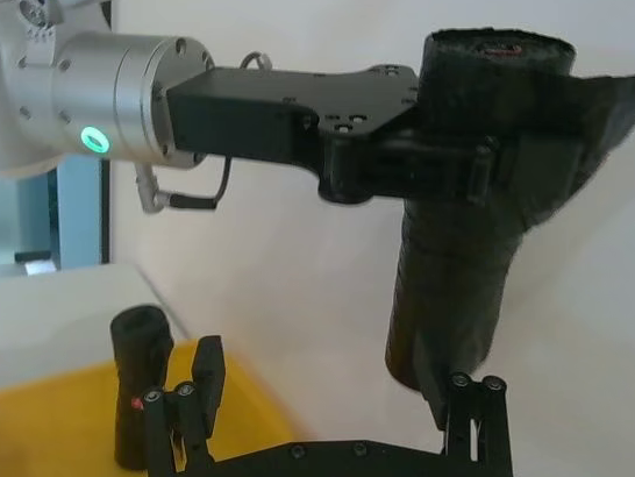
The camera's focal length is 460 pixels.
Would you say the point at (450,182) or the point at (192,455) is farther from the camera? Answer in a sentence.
The point at (450,182) is further.
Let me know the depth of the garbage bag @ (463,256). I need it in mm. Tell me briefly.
Close to 164mm.
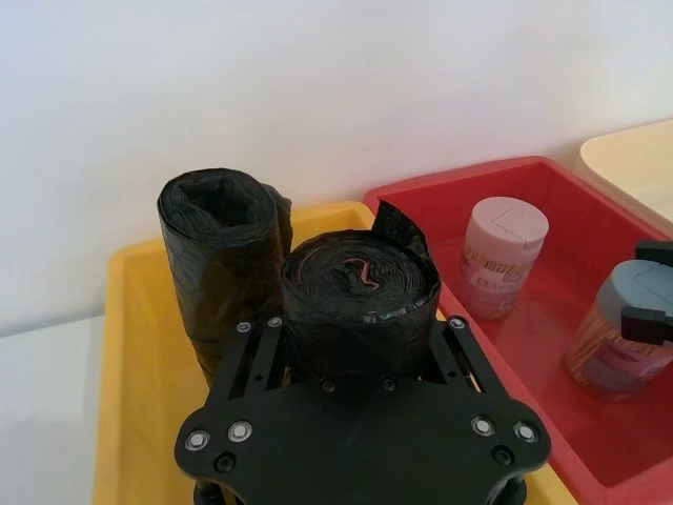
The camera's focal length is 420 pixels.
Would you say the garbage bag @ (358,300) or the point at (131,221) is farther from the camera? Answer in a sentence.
The point at (131,221) is further.
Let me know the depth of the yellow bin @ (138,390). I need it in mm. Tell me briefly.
Close to 221mm.
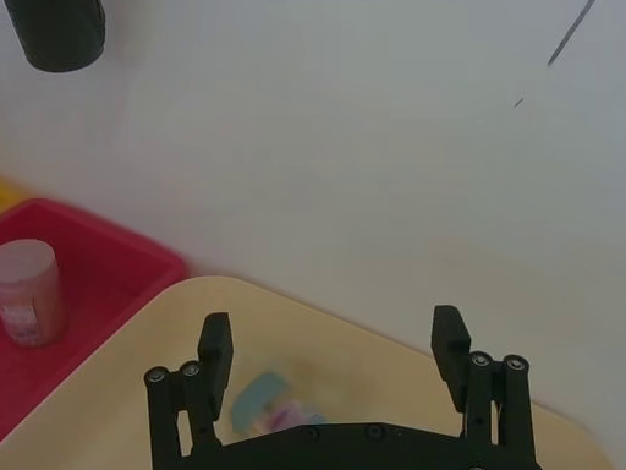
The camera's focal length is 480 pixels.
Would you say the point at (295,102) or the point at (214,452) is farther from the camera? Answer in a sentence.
The point at (295,102) is further.
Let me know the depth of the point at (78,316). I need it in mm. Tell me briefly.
Close to 430mm.
